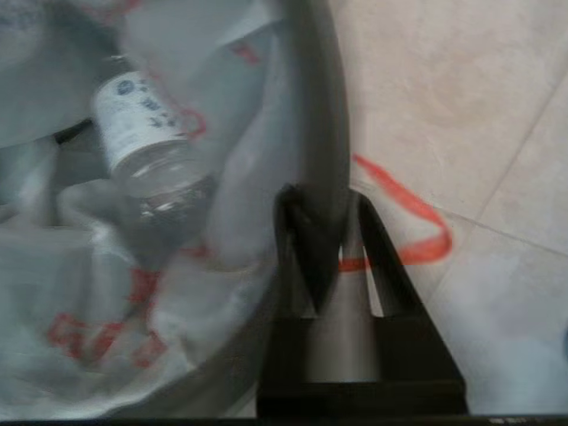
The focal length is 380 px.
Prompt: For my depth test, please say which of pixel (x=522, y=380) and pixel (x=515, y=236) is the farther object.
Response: pixel (x=522, y=380)

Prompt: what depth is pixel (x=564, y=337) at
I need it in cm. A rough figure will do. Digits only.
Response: 50

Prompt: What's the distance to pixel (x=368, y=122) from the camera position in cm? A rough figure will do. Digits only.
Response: 38

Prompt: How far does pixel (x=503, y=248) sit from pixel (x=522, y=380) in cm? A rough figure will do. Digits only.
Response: 24

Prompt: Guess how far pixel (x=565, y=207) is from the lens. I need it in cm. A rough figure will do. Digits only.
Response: 42

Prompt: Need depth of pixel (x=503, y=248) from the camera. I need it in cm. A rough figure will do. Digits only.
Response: 44

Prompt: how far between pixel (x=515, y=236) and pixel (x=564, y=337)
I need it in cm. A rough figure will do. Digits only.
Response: 19

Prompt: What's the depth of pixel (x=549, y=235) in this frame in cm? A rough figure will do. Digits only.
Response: 44

